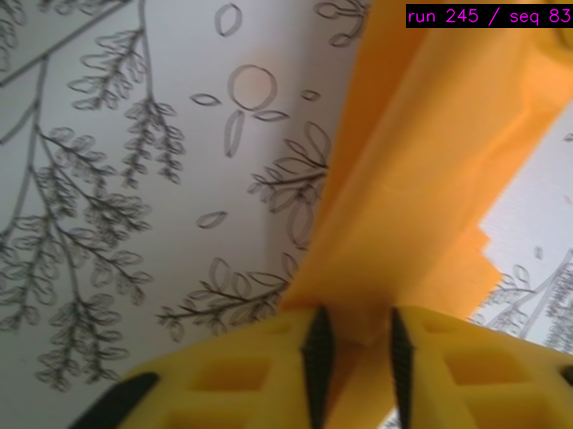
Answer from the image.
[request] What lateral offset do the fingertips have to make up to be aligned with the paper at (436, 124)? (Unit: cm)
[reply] 1.4 centimeters to the right.
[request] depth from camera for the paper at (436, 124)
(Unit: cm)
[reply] That's 7.8 centimeters.
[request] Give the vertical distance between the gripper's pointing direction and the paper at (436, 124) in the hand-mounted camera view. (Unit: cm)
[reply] It's 4.5 centimeters up.
